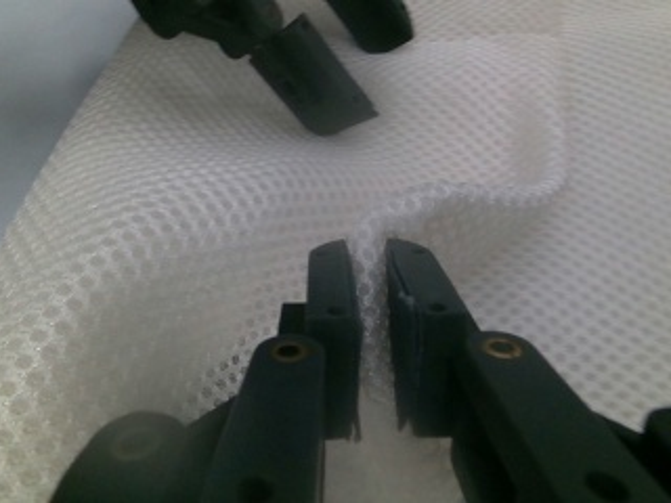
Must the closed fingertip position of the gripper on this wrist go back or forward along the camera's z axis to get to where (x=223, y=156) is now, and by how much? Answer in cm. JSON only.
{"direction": "forward", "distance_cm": 4.2}

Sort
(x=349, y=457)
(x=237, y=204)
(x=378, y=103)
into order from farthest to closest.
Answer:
(x=378, y=103)
(x=237, y=204)
(x=349, y=457)

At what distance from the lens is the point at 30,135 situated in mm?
184

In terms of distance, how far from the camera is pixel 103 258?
95mm

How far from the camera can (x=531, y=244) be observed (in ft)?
0.494

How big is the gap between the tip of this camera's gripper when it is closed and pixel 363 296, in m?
0.014

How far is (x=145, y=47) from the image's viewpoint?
174 mm

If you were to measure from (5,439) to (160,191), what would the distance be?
0.065 metres

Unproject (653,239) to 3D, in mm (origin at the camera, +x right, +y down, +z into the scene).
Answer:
(102, -4, 147)

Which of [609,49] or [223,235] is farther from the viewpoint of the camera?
[609,49]

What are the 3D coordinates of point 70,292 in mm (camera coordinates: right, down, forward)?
(-57, 9, 97)

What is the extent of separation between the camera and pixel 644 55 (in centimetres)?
18.6

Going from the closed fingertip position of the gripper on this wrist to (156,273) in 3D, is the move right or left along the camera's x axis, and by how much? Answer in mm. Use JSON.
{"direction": "left", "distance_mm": 48}

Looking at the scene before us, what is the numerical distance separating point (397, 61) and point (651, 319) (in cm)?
13.2

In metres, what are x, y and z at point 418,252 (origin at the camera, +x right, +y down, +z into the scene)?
(0.018, 0.000, 0.101)

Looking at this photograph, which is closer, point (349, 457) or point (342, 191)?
point (349, 457)

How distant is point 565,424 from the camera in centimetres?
5.6

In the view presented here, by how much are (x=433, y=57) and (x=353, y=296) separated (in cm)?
14.5

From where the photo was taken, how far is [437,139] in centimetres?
17.8

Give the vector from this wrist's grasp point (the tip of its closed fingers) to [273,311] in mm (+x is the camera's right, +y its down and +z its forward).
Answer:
(-25, 11, 20)

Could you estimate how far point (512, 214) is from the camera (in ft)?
0.484

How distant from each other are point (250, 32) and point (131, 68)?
0.197 ft

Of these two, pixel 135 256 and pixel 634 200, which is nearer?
pixel 135 256

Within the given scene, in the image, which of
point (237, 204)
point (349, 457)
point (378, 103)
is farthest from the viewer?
point (378, 103)

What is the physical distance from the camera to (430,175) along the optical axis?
171 mm

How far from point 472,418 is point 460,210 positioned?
0.246 ft

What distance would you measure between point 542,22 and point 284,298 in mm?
158
